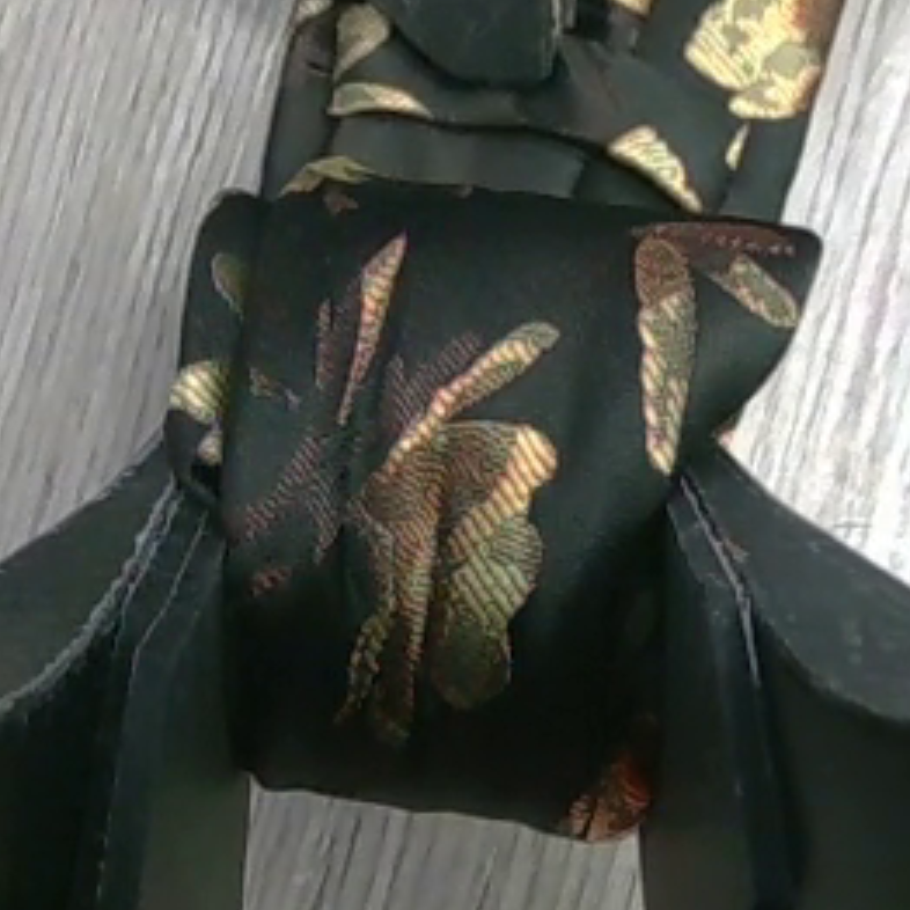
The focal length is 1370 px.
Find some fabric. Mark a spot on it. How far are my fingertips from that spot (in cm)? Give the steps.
Where the fingertips would meet: at (444, 425), depth: about 14.9 cm
Fabric: at (446, 397), depth: about 11.2 cm
Forward = object depth - fingertip depth = 11.2 - 14.9 = -3.7 cm
Right of the fingertips: about 0.1 cm
Down from the fingertips: about -0.7 cm
Distance = sqrt(forward^2 + right^2 + down^2) = sqrt((-3.7)^2 + 0.1^2 + (-0.7)^2) = 3.8 cm
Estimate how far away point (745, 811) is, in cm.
7.3
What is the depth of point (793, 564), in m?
0.095
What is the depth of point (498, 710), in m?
0.110
